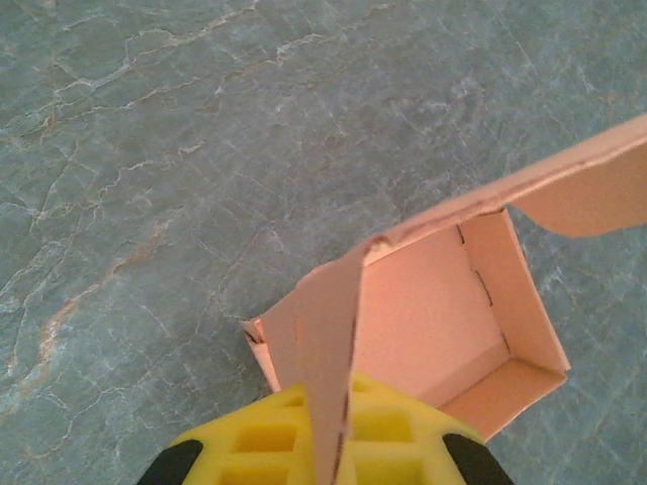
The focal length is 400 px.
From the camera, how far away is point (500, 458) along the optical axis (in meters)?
0.242

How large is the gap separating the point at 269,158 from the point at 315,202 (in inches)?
1.56

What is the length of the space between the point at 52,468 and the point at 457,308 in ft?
0.737

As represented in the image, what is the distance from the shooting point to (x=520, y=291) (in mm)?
227

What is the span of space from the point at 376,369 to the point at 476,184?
0.151 metres

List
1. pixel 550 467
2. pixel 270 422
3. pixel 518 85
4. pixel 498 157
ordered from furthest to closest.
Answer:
pixel 518 85 > pixel 498 157 > pixel 550 467 > pixel 270 422

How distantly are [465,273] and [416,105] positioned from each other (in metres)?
0.125

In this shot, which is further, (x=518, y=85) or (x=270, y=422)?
(x=518, y=85)

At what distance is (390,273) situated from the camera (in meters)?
0.234

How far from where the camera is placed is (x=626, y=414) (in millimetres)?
273

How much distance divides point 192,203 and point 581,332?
27.7 cm

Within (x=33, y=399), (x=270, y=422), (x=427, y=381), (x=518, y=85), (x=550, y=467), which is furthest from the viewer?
(x=518, y=85)

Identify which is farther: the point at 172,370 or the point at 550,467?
the point at 550,467

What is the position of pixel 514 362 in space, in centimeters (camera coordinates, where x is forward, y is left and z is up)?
(23.6, -11.7, -7.1)

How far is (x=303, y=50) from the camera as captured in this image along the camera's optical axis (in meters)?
0.270

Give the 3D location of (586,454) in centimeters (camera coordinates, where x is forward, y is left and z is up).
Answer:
(25.9, -17.6, -13.8)

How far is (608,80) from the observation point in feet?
1.129

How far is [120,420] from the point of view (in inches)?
7.68

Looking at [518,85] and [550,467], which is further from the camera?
[518,85]

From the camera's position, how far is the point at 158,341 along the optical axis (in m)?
0.207

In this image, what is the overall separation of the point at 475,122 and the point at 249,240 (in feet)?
0.628

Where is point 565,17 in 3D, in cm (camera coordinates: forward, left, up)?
(34.8, -21.8, 19.9)

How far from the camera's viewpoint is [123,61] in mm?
235
